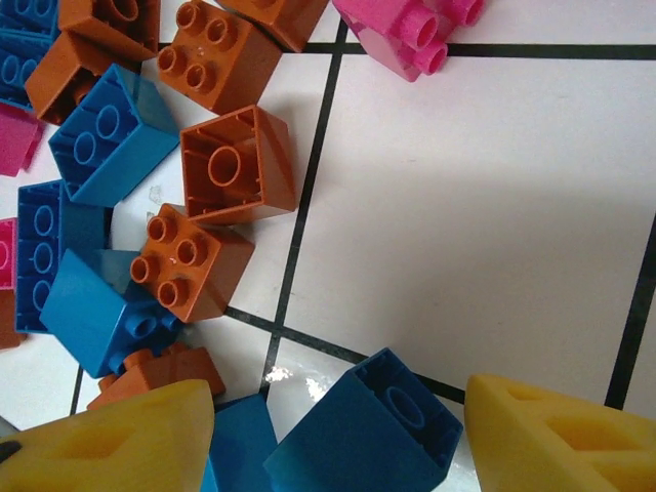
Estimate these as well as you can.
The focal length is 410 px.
**Question:** Interpolating halfway from the orange-brown brick @ x=219, y=60 toward the blue brick @ x=119, y=133, is the new point to the left or right of where you started?
**Answer:** left

**Question:** From the viewpoint of someone looking back toward the camera, is the orange-brown brick @ x=219, y=60 left of the blue brick @ x=119, y=133?
**Answer:** yes

